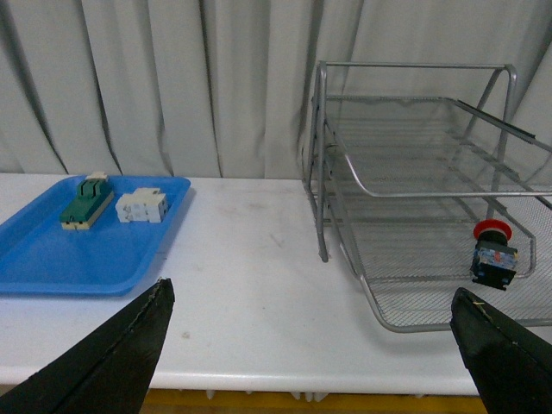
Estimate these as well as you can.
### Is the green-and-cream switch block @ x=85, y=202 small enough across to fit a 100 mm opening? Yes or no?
Yes

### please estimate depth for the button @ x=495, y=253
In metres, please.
0.329 m

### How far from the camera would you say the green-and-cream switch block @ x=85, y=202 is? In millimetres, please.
581 mm

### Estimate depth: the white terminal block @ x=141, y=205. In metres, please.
0.567 m

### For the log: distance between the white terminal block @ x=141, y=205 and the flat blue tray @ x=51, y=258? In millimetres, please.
151 mm

